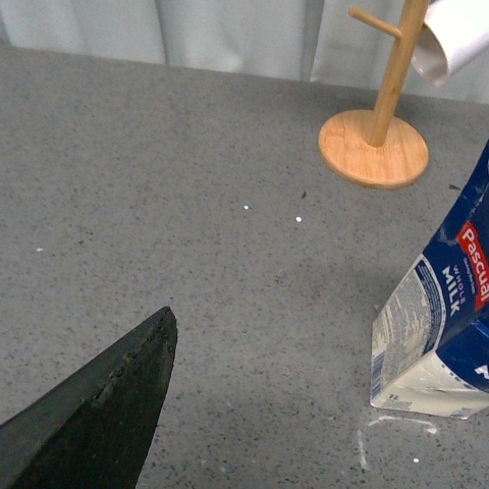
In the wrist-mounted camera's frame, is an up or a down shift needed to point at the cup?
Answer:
up
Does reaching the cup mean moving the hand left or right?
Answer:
right
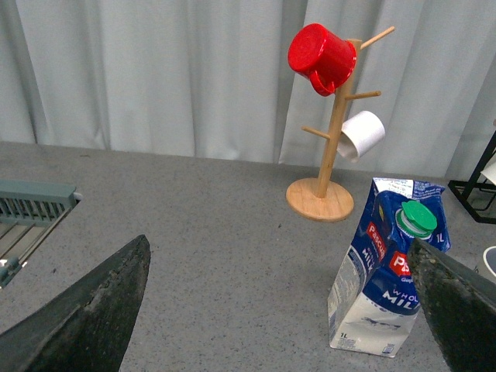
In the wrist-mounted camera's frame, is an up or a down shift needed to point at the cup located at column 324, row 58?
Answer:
up
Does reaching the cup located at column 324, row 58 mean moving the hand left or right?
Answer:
right
